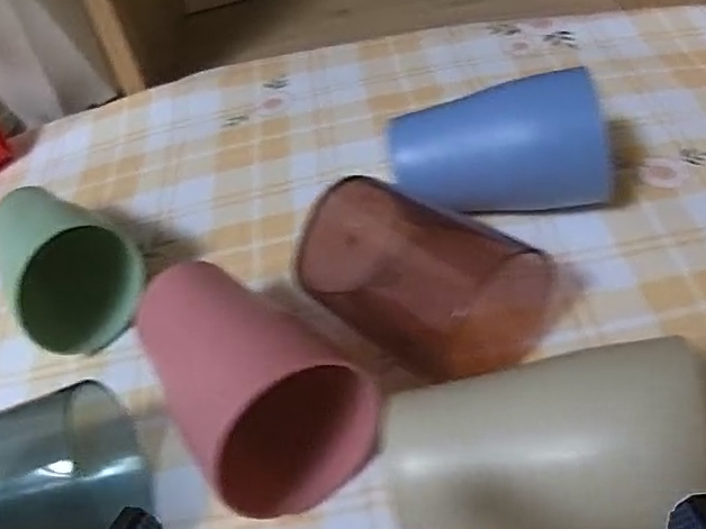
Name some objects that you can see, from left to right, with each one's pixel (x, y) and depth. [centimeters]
pink cup: [275, 421]; 28.6 cm
transparent brown cup: [446, 295]; 25.1 cm
blue cup: [540, 142]; 31.0 cm

